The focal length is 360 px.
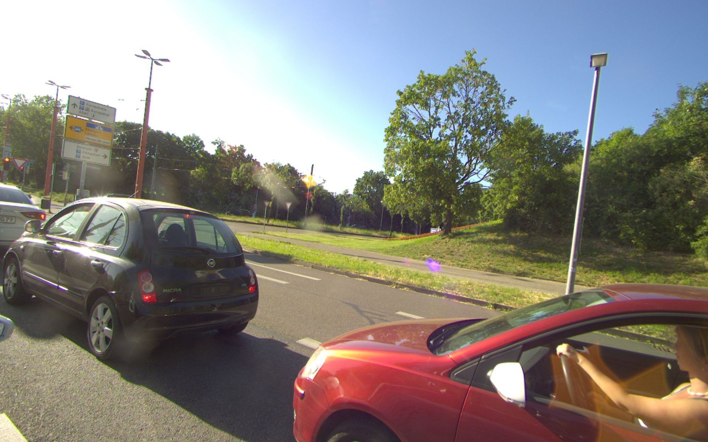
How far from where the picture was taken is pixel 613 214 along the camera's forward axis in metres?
18.0

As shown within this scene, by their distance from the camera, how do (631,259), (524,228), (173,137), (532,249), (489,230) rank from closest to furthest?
1. (631,259)
2. (532,249)
3. (524,228)
4. (489,230)
5. (173,137)

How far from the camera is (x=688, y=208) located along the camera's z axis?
52.9ft

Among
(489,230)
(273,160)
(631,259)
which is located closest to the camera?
(631,259)

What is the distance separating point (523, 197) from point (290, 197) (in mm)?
58588

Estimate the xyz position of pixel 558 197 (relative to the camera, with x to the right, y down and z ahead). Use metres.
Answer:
(10.91, -1.73, 19.51)

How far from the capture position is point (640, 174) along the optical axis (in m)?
19.0

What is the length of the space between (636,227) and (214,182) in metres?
71.6

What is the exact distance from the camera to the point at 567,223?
19.8 meters

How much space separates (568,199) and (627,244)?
3.68m

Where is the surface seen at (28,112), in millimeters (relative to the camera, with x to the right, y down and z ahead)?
(-59942, -20944, 66801)

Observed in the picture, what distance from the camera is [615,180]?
2017cm

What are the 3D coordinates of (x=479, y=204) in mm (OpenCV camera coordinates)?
(6930, -1416, 20348)

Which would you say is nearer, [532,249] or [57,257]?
[57,257]

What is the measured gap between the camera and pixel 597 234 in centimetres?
1869

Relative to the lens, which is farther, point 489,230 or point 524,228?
point 489,230

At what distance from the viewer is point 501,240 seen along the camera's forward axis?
2074 centimetres

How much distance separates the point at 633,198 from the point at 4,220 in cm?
2329

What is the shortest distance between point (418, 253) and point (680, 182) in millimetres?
12690

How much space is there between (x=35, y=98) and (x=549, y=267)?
9191 cm

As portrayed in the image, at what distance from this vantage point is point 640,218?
17.3 m

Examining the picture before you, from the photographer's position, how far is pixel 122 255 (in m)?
3.57

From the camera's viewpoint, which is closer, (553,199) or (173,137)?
(553,199)
